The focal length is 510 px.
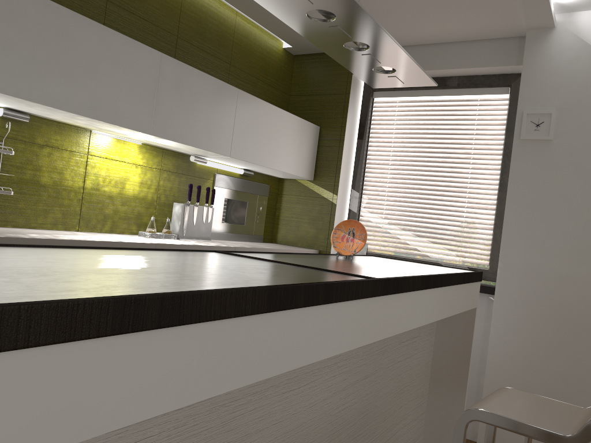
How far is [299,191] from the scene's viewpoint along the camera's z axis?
4173mm

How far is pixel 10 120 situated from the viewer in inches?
92.8

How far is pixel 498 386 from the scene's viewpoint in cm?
319

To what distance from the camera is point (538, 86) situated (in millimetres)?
3183

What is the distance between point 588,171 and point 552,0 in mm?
1024

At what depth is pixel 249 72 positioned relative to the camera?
3.79m

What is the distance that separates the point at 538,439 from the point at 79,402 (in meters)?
1.41

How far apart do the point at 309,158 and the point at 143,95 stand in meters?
1.68

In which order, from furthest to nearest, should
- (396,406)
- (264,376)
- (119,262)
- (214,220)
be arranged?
(214,220)
(396,406)
(119,262)
(264,376)

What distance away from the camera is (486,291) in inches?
131

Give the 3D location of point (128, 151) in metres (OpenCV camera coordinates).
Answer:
(-0.96, -0.40, 2.94)

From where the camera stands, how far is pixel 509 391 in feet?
6.31

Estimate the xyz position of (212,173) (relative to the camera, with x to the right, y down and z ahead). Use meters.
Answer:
(-0.58, -0.33, 3.57)

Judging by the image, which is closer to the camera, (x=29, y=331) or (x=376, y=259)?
(x=29, y=331)

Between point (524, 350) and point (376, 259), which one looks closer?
point (376, 259)

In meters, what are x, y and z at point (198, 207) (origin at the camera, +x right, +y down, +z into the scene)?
(-0.62, -0.09, 3.26)

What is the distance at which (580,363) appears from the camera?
296 centimetres

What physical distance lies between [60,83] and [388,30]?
7.31 feet

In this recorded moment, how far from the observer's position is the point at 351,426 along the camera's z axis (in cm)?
200

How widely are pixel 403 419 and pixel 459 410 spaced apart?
1.39ft

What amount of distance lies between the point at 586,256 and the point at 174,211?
247cm

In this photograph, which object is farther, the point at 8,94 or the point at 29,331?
the point at 8,94

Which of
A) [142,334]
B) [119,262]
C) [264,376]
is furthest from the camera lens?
[119,262]
